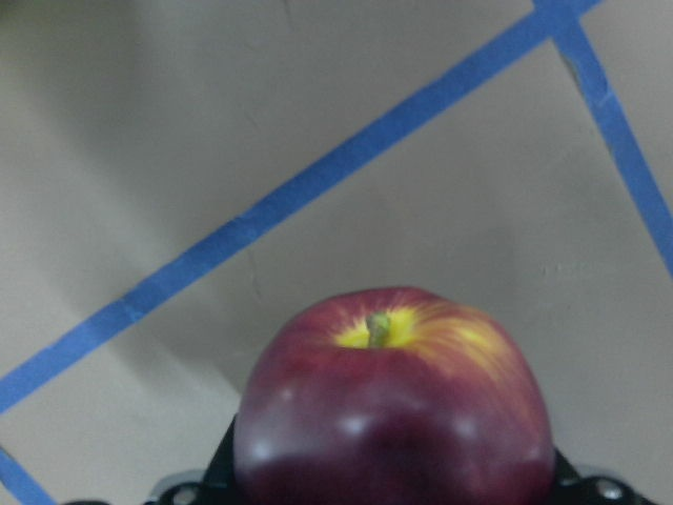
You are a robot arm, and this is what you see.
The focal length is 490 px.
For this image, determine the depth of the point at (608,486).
Estimated at 10.3 cm.
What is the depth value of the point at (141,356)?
The camera is 16.7 cm from the point at (141,356).
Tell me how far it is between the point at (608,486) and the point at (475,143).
Around 10.6 cm.
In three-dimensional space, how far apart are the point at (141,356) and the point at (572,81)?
About 17.2 cm, straight-line.
